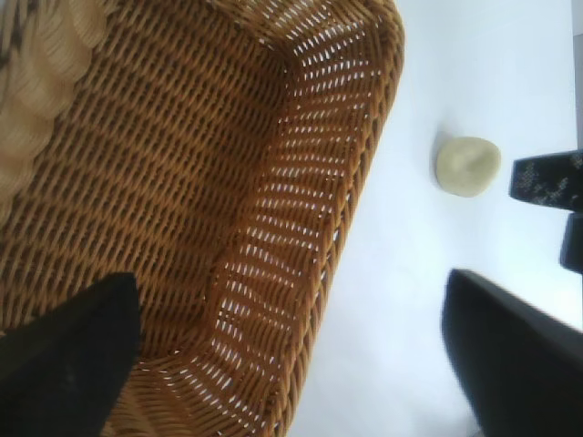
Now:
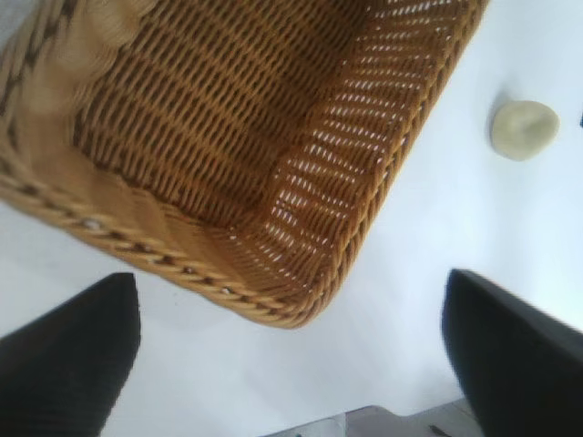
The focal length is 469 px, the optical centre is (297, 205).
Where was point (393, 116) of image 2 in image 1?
[323, 208]
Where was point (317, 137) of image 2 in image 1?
[251, 235]
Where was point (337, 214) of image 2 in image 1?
[280, 326]
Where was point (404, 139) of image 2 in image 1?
[336, 233]
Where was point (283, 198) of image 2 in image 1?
[226, 308]
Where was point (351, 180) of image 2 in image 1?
[290, 285]
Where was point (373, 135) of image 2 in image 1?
[305, 230]
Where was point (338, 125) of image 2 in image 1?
[270, 220]
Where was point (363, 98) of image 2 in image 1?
[291, 188]
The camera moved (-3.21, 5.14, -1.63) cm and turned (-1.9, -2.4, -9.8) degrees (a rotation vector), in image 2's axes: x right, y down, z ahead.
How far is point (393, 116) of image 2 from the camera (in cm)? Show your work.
Same point in image 1: (323, 208)
Lens distortion: small
Without the rotation = (323, 208) rotated by (1.9, 2.4, 9.8) degrees = (343, 199)
Parallax in y = 199 - 116 = 83 px
Pixels from centre = 199 - 205 = -6 px
Depth = (focal length × move down - pixels from centre × move ahead) / parallax = (469 × 5.14 - (-6) × (-1.63)) / 83 = (2410.66 - 9.78) / 83 = 2400.88 / 83 = 28.9 cm
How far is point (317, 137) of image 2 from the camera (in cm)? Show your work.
Same point in image 1: (251, 235)
Lens distortion: small
Without the rotation = (251, 235) rotated by (1.9, 2.4, 9.8) degrees = (268, 213)
Parallax in y = 213 - 137 = 76 px
Pixels from centre = 213 - 205 = 8 px
Depth = (focal length × move down - pixels from centre × move ahead) / parallax = (469 × 5.14 - 8 × (-1.63)) / 76 = (2410.66 - (-13.04)) / 76 = 2423.7 / 76 = 31.9 cm
